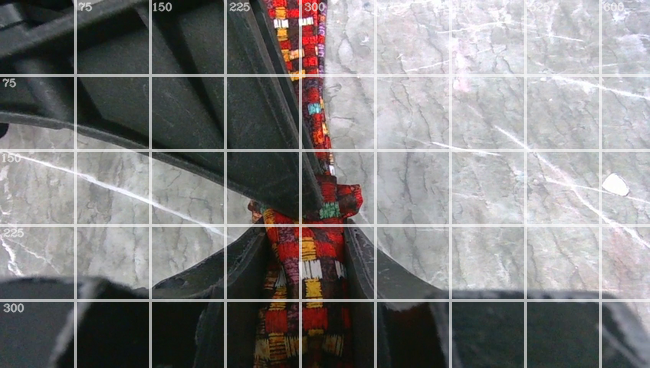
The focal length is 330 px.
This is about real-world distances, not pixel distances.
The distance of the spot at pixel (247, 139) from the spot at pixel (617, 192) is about 160 mm.
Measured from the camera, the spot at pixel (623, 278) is 135 mm away.
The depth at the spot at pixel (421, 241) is 149 mm.
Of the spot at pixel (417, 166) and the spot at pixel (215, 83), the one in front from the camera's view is the spot at pixel (215, 83).
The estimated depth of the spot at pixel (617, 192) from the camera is 144 mm.
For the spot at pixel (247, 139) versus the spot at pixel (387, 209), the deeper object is the spot at pixel (387, 209).
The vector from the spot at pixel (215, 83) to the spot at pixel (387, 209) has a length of 93 mm.
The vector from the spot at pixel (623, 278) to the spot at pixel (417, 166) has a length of 95 mm.
